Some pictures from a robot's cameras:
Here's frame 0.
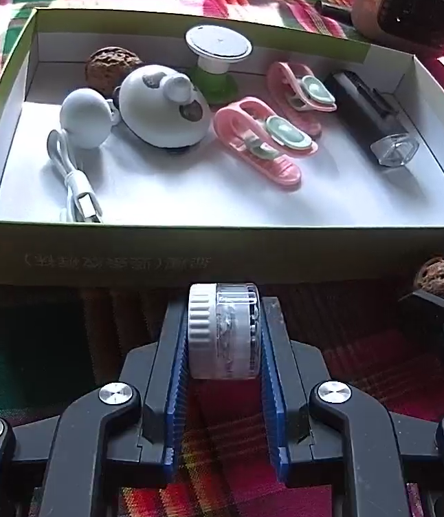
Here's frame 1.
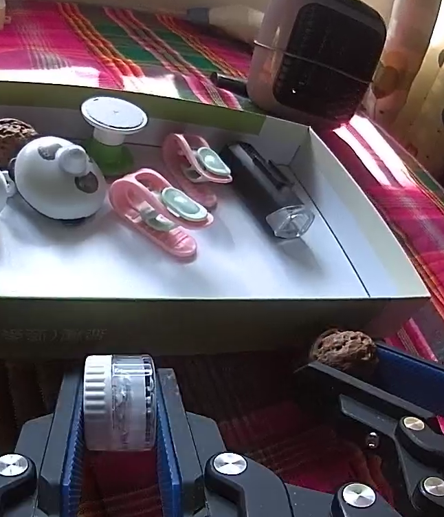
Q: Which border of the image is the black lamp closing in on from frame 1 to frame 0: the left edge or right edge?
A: Right edge.
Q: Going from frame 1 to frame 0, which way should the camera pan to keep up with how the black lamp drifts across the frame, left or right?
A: Right.
